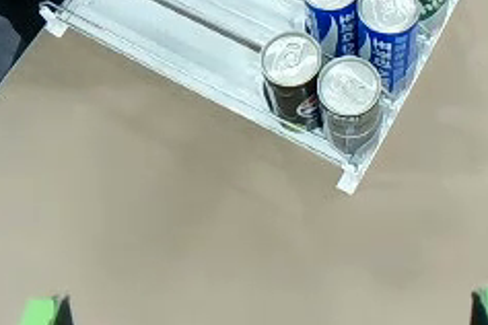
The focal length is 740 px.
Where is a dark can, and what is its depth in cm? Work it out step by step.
Position in the image: (293, 58)
Edges: (264, 81), (316, 81)
Size in the image = 316 − 264 = 52 px
True size ≈ 4.2 cm
Depth = focal length × true size / size in the image = 740 × 4.2 / 52 = 59.8 cm
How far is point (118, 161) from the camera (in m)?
0.72
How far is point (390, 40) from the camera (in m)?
0.60
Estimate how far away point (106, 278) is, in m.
0.68
